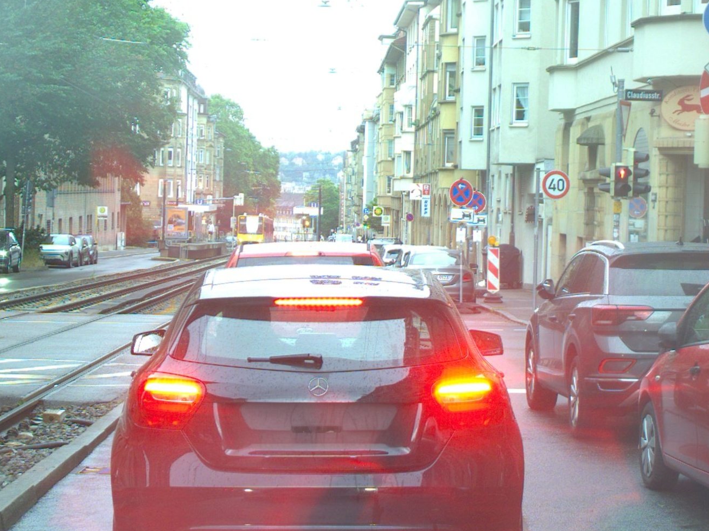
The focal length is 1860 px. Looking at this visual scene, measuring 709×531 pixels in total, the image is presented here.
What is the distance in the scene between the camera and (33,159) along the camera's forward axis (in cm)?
7895

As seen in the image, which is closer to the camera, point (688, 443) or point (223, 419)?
point (223, 419)

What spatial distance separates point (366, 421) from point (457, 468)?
43 centimetres

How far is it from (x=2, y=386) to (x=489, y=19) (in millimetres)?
56517

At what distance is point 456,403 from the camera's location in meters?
7.55

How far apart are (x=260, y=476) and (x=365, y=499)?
0.44 m

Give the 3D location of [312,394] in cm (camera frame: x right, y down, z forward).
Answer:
(-17, 52, 752)

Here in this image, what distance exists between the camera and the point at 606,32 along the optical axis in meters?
46.4

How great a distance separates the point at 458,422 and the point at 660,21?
28379mm

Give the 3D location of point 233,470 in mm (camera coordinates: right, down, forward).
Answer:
(-491, 826, 7548)

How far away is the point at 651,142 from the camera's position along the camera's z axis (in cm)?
3868

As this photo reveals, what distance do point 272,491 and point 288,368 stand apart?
50cm

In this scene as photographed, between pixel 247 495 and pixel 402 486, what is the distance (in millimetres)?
632

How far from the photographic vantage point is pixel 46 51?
54.8m

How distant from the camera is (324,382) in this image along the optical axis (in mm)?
7561

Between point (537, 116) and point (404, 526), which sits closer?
point (404, 526)

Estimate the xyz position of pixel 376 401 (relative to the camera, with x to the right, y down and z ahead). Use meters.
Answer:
(0.09, 0.55, 7.57)

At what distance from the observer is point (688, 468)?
1096 centimetres

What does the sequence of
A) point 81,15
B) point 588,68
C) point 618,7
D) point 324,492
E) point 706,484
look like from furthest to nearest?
point 81,15 > point 588,68 > point 618,7 > point 706,484 > point 324,492

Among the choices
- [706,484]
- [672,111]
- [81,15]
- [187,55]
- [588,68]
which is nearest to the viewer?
[706,484]

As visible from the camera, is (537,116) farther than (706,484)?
Yes

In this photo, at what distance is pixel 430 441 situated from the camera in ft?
24.2

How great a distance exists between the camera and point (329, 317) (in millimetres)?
7727
